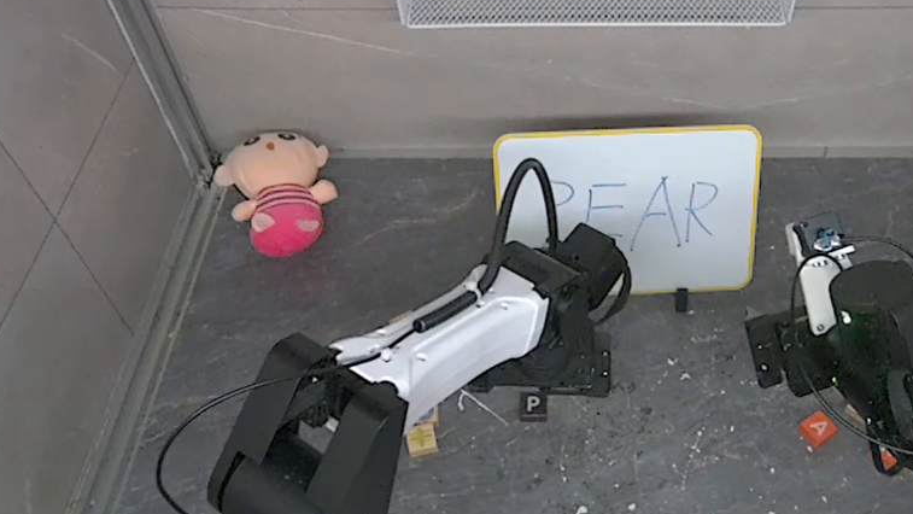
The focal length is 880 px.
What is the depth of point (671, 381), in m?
1.010
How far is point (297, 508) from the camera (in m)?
0.514
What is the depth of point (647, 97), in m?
1.192
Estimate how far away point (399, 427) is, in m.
0.515
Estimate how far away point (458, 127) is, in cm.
124.4
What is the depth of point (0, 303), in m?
0.856
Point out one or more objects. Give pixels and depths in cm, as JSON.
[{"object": "pink plush doll", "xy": [276, 176], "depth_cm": 112.0}]
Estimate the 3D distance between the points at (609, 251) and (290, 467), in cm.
35.5
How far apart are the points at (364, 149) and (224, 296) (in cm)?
29.3
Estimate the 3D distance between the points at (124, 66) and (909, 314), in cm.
96.1
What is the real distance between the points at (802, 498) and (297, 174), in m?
0.722
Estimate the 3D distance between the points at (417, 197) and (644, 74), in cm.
34.7
